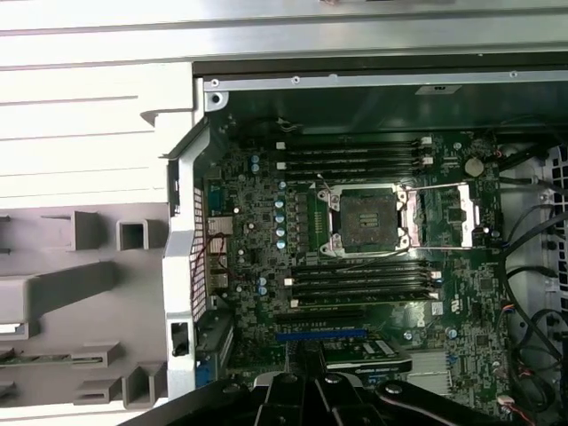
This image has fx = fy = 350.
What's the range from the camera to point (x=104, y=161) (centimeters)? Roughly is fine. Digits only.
38
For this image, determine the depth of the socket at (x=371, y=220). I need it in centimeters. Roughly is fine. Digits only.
36
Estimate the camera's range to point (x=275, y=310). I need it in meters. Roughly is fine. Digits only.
0.36
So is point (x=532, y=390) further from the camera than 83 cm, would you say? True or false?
False.
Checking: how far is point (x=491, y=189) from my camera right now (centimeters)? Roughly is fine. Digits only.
37
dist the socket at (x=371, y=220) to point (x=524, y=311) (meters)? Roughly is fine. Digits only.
0.20
